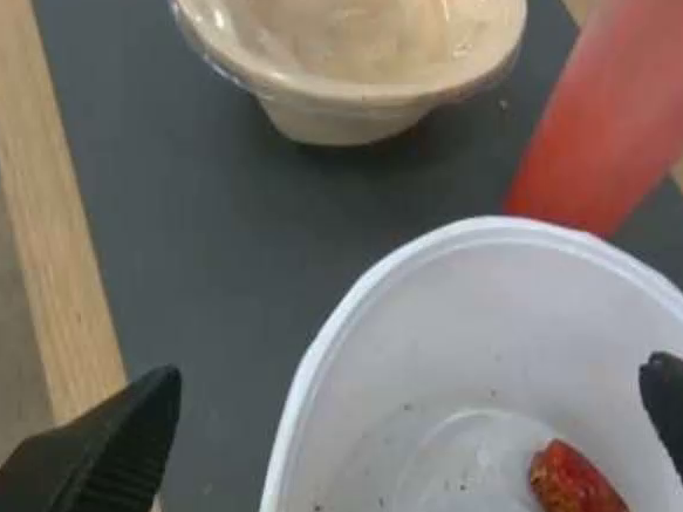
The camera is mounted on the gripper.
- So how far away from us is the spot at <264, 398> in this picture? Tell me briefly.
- I'd say 28.0 centimetres.
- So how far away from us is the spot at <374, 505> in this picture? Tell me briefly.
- I'd say 26.9 centimetres.
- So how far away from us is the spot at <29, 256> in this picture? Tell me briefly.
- I'd say 28.4 centimetres.
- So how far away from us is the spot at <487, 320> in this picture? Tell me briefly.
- I'd say 26.7 centimetres.
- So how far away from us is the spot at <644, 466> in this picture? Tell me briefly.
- I'd say 27.5 centimetres.
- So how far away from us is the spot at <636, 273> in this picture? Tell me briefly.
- I'd say 24.9 centimetres.
